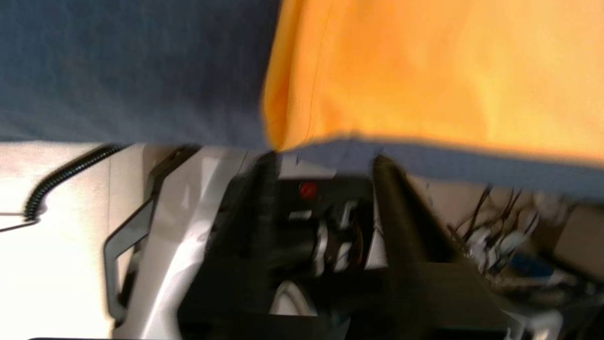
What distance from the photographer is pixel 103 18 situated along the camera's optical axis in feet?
0.307

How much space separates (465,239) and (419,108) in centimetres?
119.0

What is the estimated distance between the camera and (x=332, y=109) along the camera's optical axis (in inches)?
5.25

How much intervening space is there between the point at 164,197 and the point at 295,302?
0.783 feet

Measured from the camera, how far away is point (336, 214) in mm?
691

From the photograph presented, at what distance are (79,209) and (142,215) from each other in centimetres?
25.4

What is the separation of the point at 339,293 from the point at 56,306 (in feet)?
2.152

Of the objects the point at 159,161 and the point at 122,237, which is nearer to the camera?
the point at 122,237

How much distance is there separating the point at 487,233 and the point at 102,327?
4.004 ft

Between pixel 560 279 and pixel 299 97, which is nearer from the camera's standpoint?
pixel 299 97

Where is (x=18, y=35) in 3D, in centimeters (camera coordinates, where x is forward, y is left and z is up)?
(9.1, 8.0, 3.8)

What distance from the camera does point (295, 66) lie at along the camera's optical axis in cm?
10.9

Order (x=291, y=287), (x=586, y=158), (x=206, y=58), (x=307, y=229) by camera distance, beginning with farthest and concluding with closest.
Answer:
(x=307, y=229)
(x=291, y=287)
(x=586, y=158)
(x=206, y=58)

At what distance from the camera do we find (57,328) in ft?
2.274

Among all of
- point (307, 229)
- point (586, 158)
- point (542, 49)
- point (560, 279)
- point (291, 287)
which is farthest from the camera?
point (560, 279)

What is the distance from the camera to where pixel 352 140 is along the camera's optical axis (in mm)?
170

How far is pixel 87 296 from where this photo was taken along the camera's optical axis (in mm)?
696

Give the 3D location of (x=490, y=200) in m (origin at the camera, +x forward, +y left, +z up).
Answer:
(1.153, -0.672, -0.108)

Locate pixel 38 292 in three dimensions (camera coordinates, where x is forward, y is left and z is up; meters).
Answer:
(0.649, 0.536, -0.249)

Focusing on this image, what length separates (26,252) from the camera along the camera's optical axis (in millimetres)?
615

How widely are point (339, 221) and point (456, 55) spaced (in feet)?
1.922

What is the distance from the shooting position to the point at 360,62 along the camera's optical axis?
0.123 m

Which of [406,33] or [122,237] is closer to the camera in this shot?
[406,33]
